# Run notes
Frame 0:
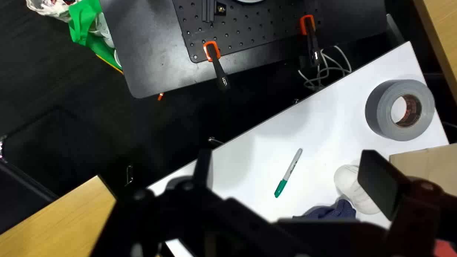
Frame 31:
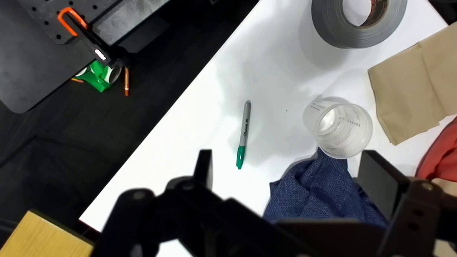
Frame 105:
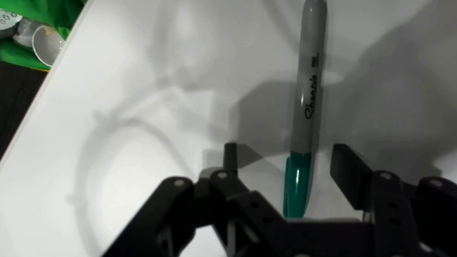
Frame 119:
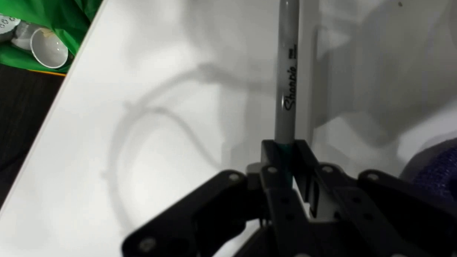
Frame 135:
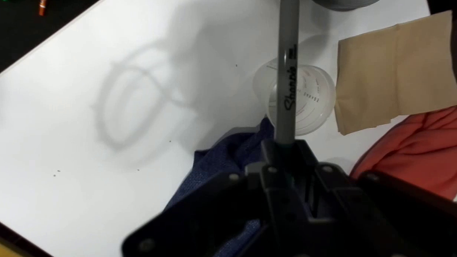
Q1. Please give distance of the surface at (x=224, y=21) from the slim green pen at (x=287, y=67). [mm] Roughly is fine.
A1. 265

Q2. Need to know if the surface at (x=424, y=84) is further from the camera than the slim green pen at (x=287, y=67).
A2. yes

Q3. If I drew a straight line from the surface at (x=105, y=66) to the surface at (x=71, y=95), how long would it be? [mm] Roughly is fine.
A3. 64

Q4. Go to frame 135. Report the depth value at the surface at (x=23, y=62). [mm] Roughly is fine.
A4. 356

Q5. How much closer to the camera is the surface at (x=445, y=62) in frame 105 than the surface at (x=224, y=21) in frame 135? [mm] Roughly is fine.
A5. 240

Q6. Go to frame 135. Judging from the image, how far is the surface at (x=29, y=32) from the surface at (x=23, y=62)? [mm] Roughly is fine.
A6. 785

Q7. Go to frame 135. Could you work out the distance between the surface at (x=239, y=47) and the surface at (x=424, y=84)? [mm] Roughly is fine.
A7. 363

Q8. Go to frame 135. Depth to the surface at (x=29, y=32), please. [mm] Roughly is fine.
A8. 965

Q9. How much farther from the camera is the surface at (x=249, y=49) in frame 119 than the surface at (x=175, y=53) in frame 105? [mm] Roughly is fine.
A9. 38

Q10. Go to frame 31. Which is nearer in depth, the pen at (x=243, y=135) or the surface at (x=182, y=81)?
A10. pen at (x=243, y=135)

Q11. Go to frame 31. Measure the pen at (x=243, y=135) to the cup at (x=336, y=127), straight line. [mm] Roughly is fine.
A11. 179

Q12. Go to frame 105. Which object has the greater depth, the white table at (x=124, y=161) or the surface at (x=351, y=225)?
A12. white table at (x=124, y=161)

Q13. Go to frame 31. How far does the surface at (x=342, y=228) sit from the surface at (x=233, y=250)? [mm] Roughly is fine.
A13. 37

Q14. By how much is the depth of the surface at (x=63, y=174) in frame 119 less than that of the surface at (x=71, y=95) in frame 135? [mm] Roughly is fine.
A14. 158

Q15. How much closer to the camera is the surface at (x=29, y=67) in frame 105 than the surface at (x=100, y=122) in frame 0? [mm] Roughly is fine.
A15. 490

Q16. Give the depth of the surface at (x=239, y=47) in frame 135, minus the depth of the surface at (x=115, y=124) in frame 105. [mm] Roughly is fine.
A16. 238

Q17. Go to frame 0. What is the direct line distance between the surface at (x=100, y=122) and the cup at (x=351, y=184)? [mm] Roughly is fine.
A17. 1145

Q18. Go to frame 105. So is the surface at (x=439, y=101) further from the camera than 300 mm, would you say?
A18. no

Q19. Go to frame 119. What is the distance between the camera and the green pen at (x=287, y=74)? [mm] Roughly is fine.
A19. 155

